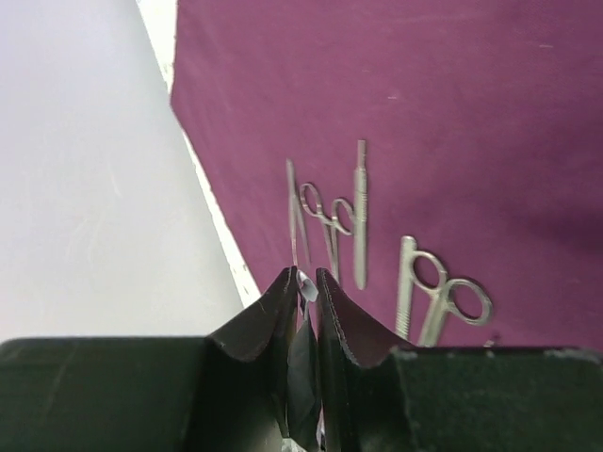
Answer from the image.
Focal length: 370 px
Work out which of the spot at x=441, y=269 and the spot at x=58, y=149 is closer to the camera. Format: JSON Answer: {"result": "spot at x=441, y=269"}
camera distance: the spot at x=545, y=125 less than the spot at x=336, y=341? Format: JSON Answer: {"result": false}
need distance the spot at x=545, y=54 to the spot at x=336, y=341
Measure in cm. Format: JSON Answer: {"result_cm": 11.4}
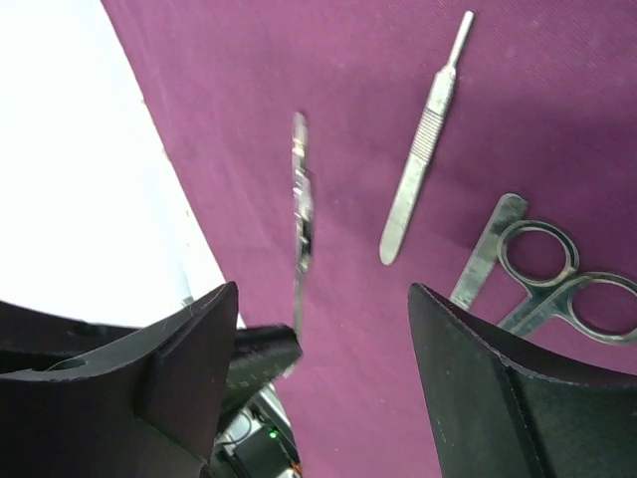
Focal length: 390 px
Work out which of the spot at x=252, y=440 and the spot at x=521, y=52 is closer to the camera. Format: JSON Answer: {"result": "spot at x=521, y=52"}
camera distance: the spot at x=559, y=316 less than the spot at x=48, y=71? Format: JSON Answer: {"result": true}
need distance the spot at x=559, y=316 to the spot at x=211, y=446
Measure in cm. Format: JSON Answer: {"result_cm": 12.7}
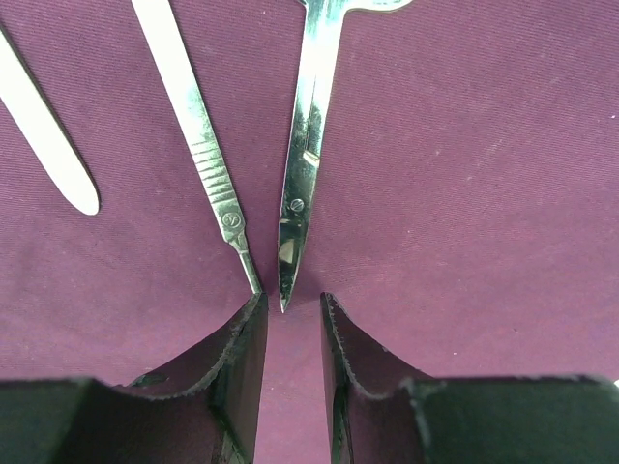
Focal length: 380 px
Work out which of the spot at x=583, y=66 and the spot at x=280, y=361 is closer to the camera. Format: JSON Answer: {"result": "spot at x=583, y=66"}
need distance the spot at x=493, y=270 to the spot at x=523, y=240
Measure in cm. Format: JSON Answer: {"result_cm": 1.7}
